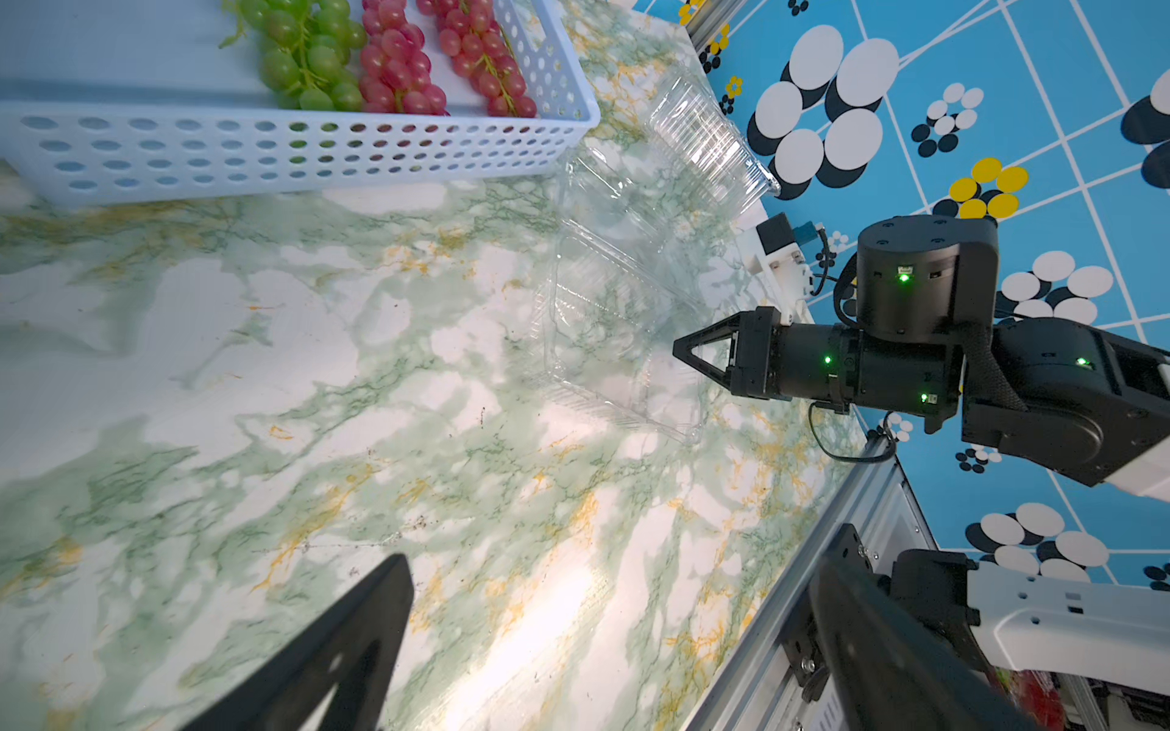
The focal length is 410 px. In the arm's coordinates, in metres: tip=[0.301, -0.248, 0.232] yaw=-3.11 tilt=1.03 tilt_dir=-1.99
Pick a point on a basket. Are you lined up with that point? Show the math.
Basket: at (140, 123)
Going straight down, the gripper lands at: (400, 551)
Offset right in the image ≈ -0.152 m
Offset up in the image ≈ 0.163 m
Image right, in the arm's axes = (cos(yaw), sin(yaw)) = (cos(-3.11), sin(-3.11)) = (-1.000, -0.032)
Image up, in the arm's axes = (-sin(yaw), cos(yaw)) = (0.032, -1.000)
Move = offset right * image right + offset up * image up = -0.152 * (-1.000, -0.032) + 0.163 * (0.032, -1.000) = (0.157, -0.158) m
New position = tip + move = (0.301, -0.248) + (0.157, -0.158) = (0.458, -0.406) m
Length of the move = sqrt(0.157^2 + (-0.158)^2) = 0.223 m
Lined up (within 0.02 m)? 0.223 >= 0.02, so no
